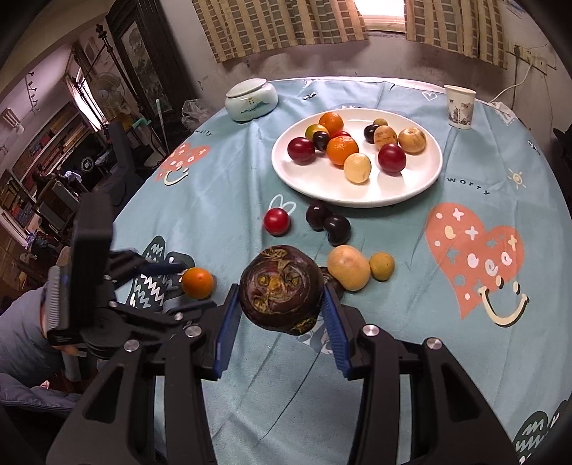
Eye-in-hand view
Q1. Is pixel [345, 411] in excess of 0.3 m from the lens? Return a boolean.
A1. false

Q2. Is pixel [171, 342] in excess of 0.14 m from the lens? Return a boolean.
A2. false

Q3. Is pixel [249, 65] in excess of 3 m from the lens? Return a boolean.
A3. false

